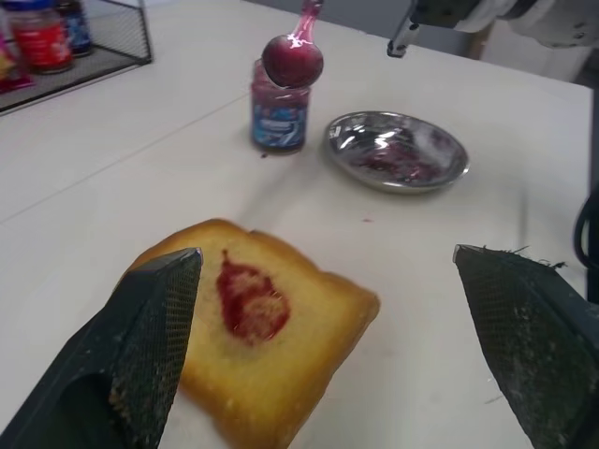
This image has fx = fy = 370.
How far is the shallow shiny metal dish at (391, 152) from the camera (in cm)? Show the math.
Real size ≈ 13.5 cm
Endpoints: (326, 152), (466, 152)
Size in the image = 466 - 326 = 140 px
Depth = focal length * real size / size in the image = 370 * 13.5 / 140 = 35.7 cm
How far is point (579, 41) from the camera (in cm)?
24.0
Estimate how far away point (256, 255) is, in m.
0.24
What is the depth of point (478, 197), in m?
0.35
